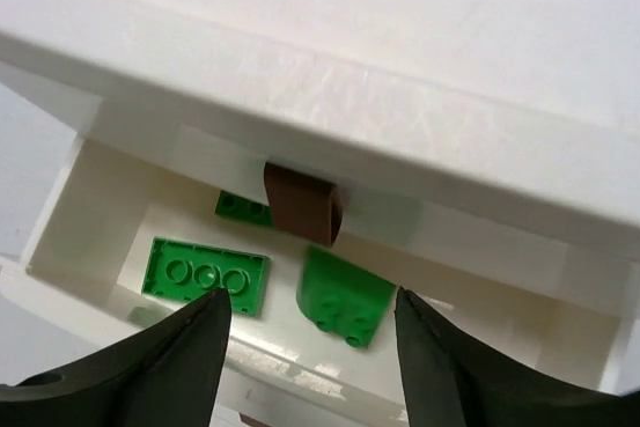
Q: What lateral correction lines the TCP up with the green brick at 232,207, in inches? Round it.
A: left 2
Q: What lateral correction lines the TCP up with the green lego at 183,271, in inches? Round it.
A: left 3
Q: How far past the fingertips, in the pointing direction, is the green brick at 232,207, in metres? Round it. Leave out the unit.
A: 0.09
